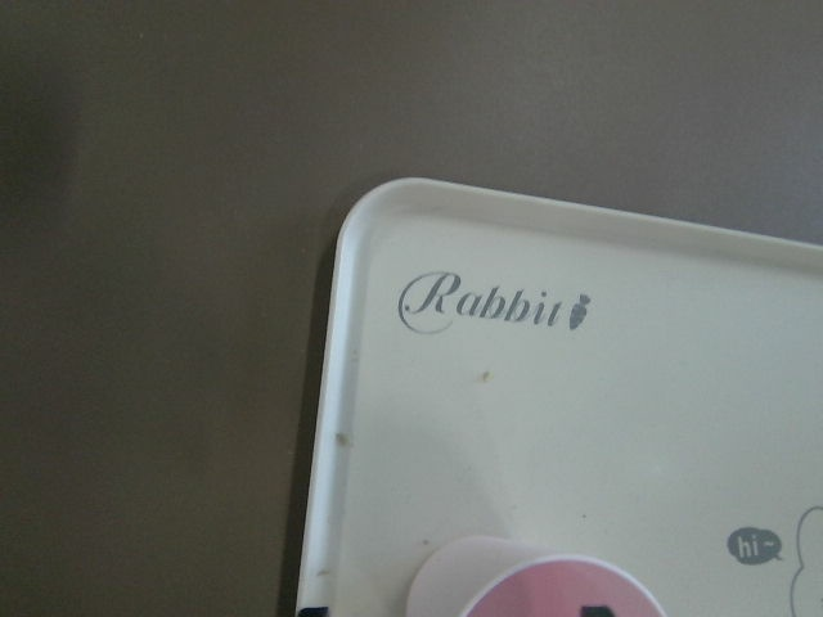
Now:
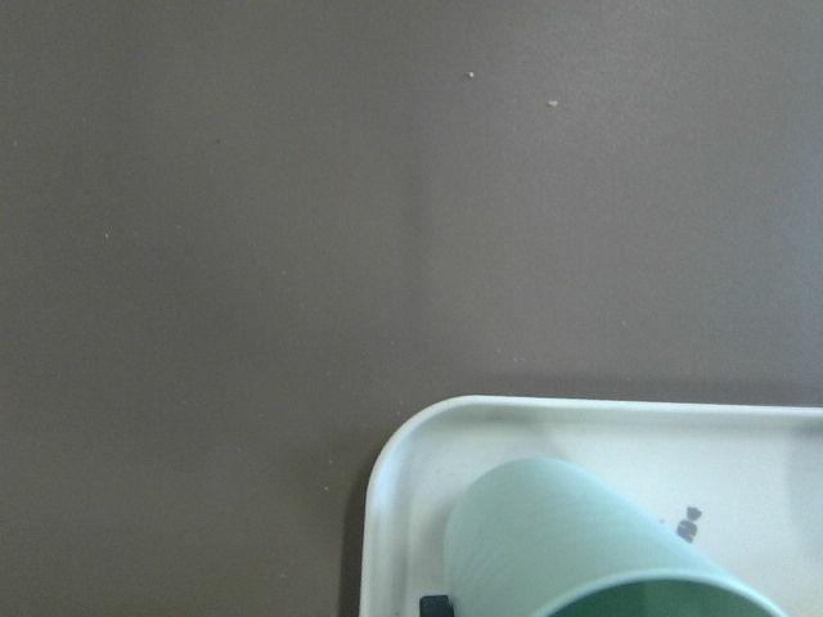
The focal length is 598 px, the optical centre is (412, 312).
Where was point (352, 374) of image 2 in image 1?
[328, 168]
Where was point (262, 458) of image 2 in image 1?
[253, 222]
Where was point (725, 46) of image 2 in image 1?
out of view
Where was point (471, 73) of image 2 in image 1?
out of view
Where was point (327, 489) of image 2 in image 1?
[303, 251]
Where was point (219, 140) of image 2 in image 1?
out of view
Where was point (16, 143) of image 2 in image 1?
out of view
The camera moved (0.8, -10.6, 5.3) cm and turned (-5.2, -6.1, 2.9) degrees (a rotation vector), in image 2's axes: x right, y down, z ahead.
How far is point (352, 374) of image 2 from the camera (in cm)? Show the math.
Same point in image 1: (328, 168)
Lens distortion: small
Without the rotation = (328, 168) rotated by (5.2, 6.1, -2.9) degrees = (382, 114)
Disparity in y = 114 - 374 = -260 px
Pixels from centre = 114 - 312 = -198 px
Depth = (focal length * move down - pixels from centre * move ahead) / disparity = (598 * (-10.6) - (-198) * 5.3) / (-260) = (-6338.8 - (-1049.4)) / (-260) = -5289.4 / (-260) = 20.3 cm
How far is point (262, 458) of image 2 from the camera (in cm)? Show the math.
Same point in image 1: (253, 222)
Lens distortion: small
Without the rotation = (253, 222) rotated by (5.2, 6.1, -2.9) degrees = (312, 175)
Disparity in y = 175 - 458 = -283 px
Pixels from centre = 175 - 312 = -137 px
Depth = (focal length * move down - pixels from centre * move ahead) / disparity = (598 * (-10.6) - (-137) * 5.3) / (-283) = (-6338.8 - (-726.1)) / (-283) = -5612.7 / (-283) = 19.8 cm
